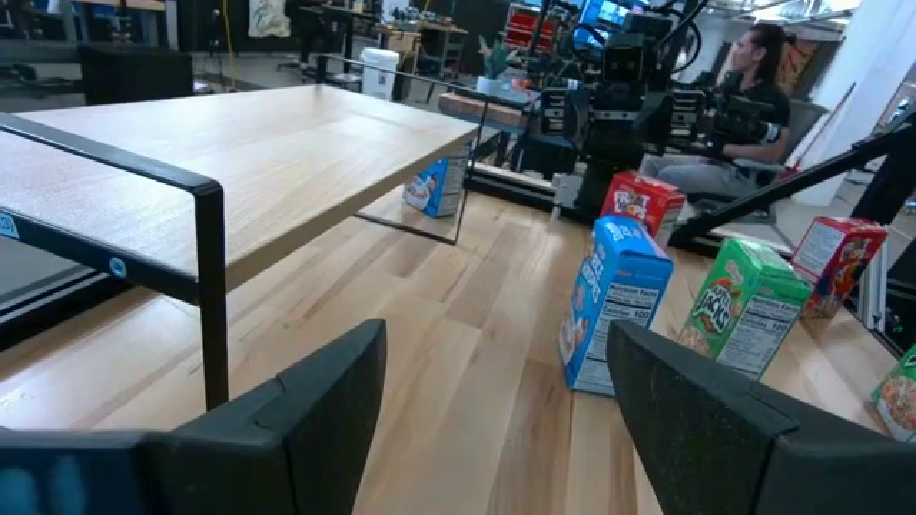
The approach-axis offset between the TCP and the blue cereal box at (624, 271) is 7.9 in.
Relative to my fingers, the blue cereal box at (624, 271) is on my right.
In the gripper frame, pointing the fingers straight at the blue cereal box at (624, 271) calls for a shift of 4.0 in to the right and 2.4 in down.
